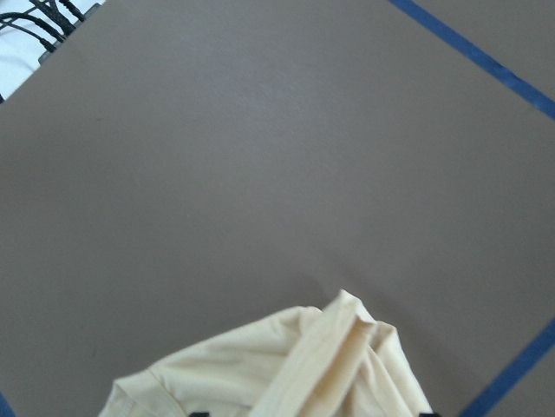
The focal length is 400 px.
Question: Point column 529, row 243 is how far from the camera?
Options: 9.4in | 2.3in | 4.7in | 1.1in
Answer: 9.4in

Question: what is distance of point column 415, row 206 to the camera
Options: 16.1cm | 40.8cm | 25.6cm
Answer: 25.6cm

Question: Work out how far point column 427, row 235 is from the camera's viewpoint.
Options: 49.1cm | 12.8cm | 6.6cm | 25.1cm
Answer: 25.1cm

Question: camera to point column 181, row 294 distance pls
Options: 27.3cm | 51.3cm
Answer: 27.3cm

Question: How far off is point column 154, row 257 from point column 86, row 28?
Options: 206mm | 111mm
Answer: 206mm

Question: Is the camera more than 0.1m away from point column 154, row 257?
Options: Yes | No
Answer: Yes

